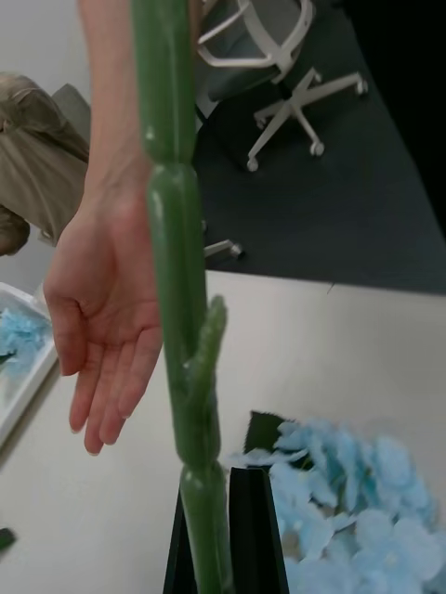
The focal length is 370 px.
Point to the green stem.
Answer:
(171, 233)

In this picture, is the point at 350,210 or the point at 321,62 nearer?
the point at 350,210

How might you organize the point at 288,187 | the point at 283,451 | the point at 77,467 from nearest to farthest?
the point at 283,451 < the point at 77,467 < the point at 288,187

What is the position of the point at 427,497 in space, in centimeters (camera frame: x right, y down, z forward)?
(14.6, 13.9, 25.1)

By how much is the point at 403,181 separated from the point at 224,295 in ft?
4.014

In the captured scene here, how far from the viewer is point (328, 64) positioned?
222.4 cm

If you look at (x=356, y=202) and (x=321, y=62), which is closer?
(x=356, y=202)

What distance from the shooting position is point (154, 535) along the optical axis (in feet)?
1.325

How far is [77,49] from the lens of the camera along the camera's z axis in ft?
6.875

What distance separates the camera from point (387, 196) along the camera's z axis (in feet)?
4.697

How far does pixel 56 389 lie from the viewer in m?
0.694

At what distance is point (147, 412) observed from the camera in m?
0.513

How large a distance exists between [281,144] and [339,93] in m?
0.407

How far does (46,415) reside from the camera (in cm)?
66.7

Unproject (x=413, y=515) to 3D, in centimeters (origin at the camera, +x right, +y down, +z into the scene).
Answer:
(13.4, 15.0, 24.8)

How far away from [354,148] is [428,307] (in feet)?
5.131

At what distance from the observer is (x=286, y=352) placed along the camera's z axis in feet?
1.401

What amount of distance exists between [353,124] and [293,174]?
0.365 metres
